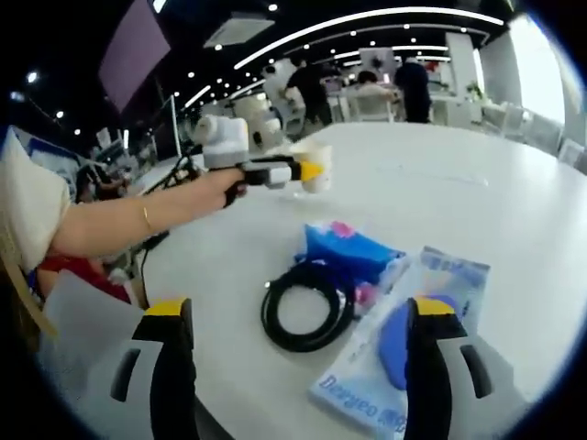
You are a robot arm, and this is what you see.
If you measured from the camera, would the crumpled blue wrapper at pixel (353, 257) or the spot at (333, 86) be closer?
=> the crumpled blue wrapper at pixel (353, 257)
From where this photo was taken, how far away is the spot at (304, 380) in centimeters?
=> 13.9 cm
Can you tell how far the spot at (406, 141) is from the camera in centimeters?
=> 57.7 cm
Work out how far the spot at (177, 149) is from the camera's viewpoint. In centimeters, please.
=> 54.1 cm
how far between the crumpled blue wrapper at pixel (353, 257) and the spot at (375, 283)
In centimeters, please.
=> 4.0 cm
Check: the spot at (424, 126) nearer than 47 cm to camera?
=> nope
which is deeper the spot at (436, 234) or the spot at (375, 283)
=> the spot at (436, 234)
